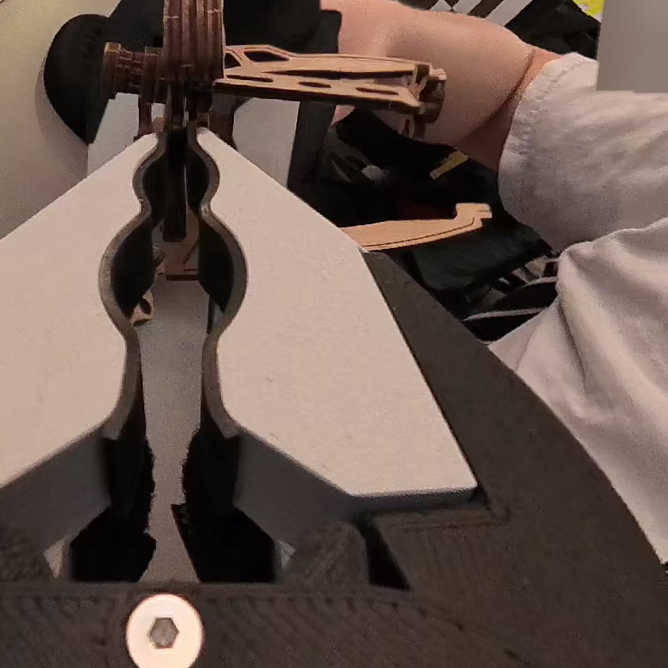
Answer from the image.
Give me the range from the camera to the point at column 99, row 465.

The camera is 7.1 cm from the point at column 99, row 465.

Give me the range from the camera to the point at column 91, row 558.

The camera is 20.9 cm from the point at column 91, row 558.

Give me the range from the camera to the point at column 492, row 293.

The camera is 143.5 cm from the point at column 492, row 293.

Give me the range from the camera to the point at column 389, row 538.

The camera is 6.9 cm from the point at column 389, row 538.

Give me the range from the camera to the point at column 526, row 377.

The camera is 43.6 cm from the point at column 526, row 377.

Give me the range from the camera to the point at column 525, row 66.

The camera is 47.2 cm from the point at column 525, row 66.

